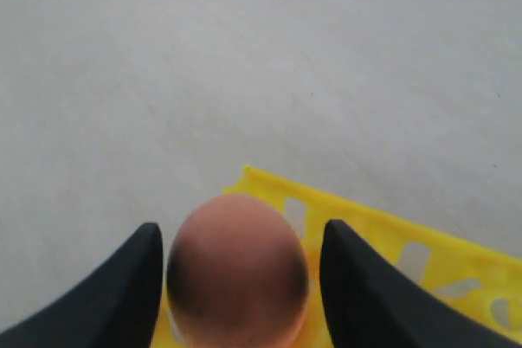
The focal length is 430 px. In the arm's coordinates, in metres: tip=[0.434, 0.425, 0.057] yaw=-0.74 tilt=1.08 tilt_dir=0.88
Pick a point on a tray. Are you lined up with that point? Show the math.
Tray: pixel (401, 250)
Going straight down, the gripper lands at: (241, 250)
Offset right in the picture: about 0.064 m
Offset up in the picture: about 0.030 m
Picture right, in the arm's axes = (cos(yaw), sin(yaw)) = (cos(-0.74), sin(-0.74)) = (0.738, -0.674)
Picture up, in the arm's axes = (-sin(yaw), cos(yaw)) = (0.674, 0.738)
Move = offset right * picture right + offset up * picture up = 0.064 * (0.738, -0.674) + 0.030 * (0.674, 0.738) = (0.067, -0.021) m
New position = tip + move = (0.434, 0.425) + (0.067, -0.021) = (0.501, 0.404) m
Length of the move = sqrt(0.067^2 + (-0.021)^2) = 0.070 m
Lined up (within 0.02 m)? 0.070 >= 0.02, so no
